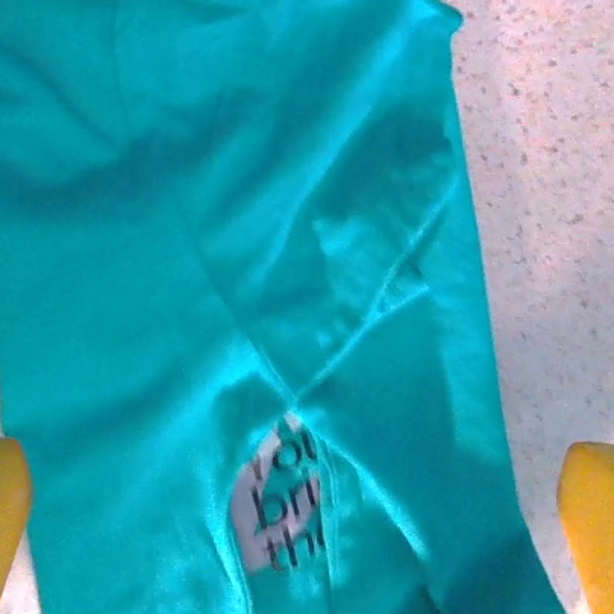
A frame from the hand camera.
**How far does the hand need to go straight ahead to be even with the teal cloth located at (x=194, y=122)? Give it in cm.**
Around 14.2 cm.

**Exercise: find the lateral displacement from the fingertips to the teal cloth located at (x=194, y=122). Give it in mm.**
Left: 36 mm.

